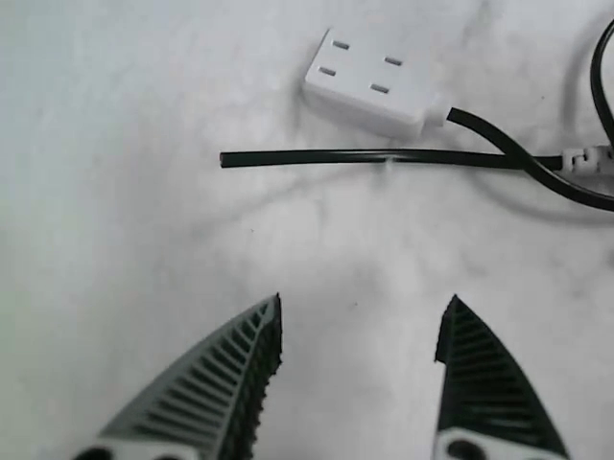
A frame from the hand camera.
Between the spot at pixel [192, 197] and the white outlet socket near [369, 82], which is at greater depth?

the spot at pixel [192, 197]

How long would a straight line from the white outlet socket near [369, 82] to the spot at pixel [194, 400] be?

~12.1 cm

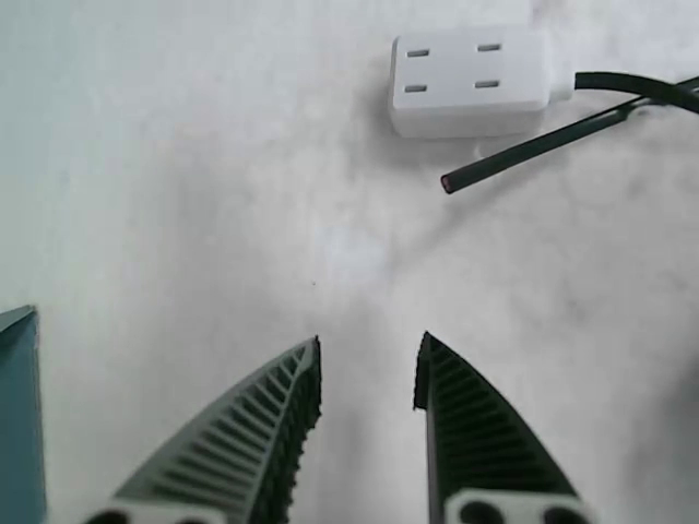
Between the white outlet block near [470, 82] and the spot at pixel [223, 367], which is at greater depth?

the spot at pixel [223, 367]

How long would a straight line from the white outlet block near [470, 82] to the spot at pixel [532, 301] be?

~6.9 cm

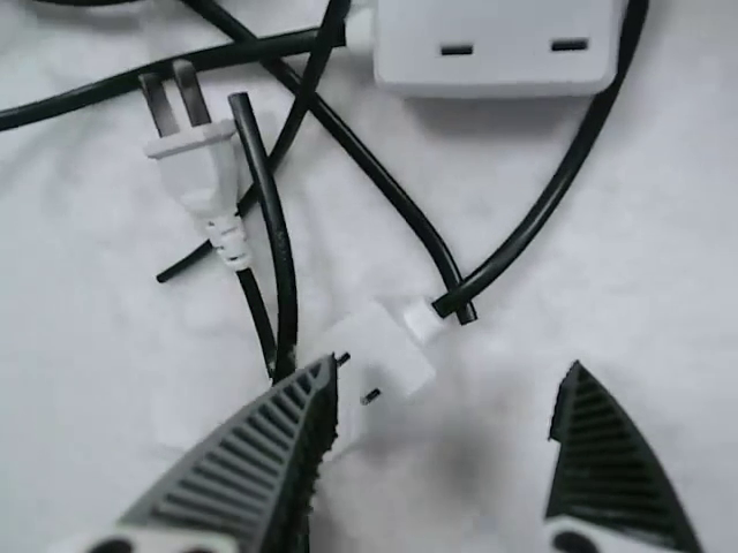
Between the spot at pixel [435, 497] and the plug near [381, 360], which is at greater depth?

the spot at pixel [435, 497]

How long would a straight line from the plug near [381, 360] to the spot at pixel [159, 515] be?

~6.8 cm

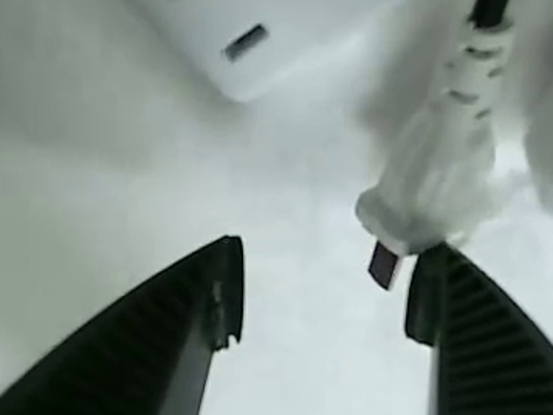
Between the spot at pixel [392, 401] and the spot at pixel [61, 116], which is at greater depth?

the spot at pixel [392, 401]

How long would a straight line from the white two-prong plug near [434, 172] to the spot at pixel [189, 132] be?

~4.6 cm

